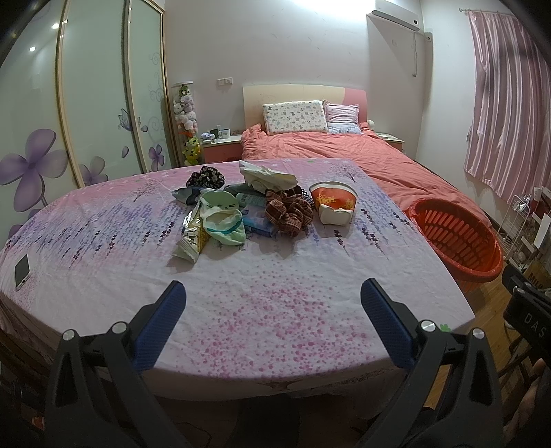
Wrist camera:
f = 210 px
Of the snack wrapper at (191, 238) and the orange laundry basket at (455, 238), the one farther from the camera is the orange laundry basket.
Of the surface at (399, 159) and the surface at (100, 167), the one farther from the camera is the surface at (399, 159).
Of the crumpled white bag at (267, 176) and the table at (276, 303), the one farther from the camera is the crumpled white bag.
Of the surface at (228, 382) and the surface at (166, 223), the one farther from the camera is the surface at (166, 223).
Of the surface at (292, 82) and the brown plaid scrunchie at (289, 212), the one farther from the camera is the surface at (292, 82).
